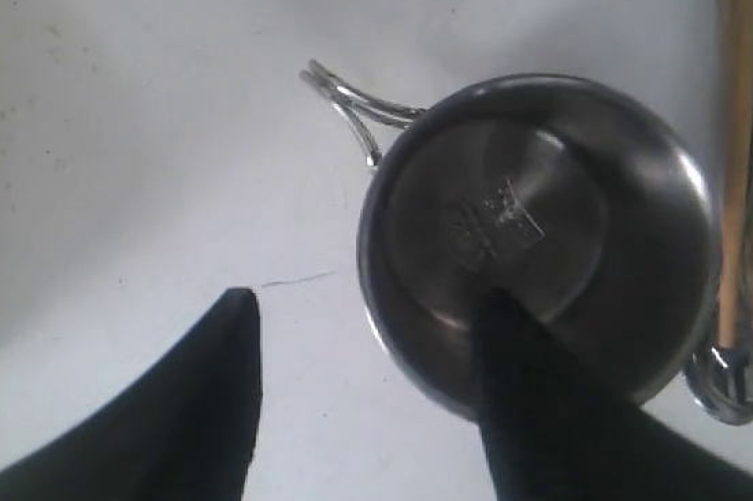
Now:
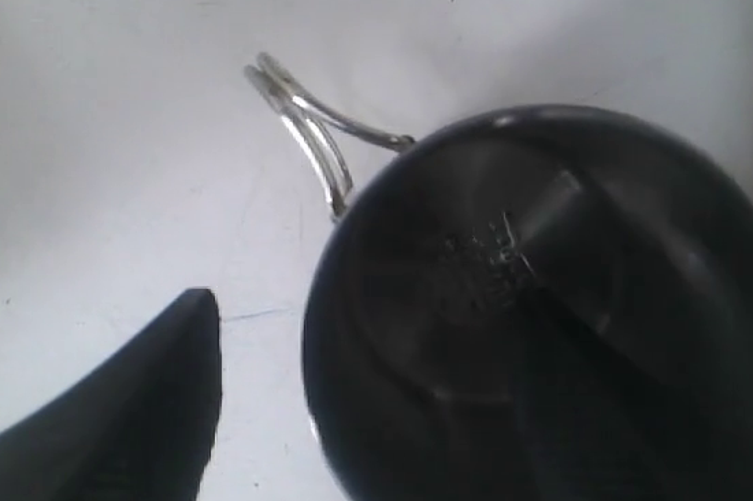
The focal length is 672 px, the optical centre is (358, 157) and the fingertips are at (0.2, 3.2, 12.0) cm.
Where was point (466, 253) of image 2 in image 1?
[480, 215]
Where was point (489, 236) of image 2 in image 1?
[498, 199]
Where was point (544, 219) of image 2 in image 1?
[539, 180]
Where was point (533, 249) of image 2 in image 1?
[533, 205]
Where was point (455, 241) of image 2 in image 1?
[470, 206]
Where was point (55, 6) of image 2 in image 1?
[143, 43]
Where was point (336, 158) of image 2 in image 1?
[371, 133]
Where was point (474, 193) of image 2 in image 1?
[482, 165]
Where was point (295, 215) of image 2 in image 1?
[340, 195]
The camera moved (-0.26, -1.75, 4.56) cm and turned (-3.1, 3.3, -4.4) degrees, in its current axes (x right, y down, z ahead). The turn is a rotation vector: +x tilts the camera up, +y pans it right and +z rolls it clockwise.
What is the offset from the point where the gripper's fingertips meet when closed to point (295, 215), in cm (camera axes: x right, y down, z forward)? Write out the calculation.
Same point in image 1: (340, 195)
Lens distortion: small
With the camera's turn undone = (340, 195) rotated by (3.1, -3.3, 4.4) degrees = (300, 156)
Disparity in y = 156 − 215 = -59 px
Pixels from centre = 156 − 157 = -1 px
Depth = (focal length × move down − pixels from centre × move ahead) / disparity = (672 × (-1.75) − (-1) × 4.56) / (-59) = (-1176 − (-4.56)) / (-59) = -1171.44 / (-59) = 19.9 cm
Right of the camera = (x − centre x) × depth / focal length = (295 − 358) × 19.9 / 672 = -1.9 cm
Down from the camera = (y − centre y) × depth / focal length = (215 − 157) × 19.9 / 672 = 1.7 cm
Offset = (right, down, depth) − fingertips = (-1.9, 1.7, 19.9) − (0.2, 3.2, 12.0) = (-2.1, -1.5, 7.9) cm
If I closed now, would that point be between the fingertips? no
